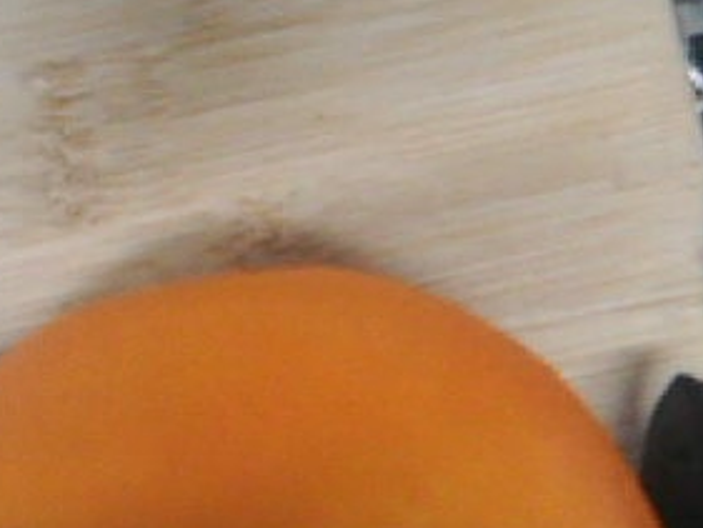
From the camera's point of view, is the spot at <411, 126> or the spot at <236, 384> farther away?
spot at <411, 126>
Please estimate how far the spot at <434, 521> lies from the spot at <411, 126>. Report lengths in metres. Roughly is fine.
0.06
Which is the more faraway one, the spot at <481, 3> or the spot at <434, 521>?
spot at <481, 3>
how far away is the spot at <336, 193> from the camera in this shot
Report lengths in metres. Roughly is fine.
0.14
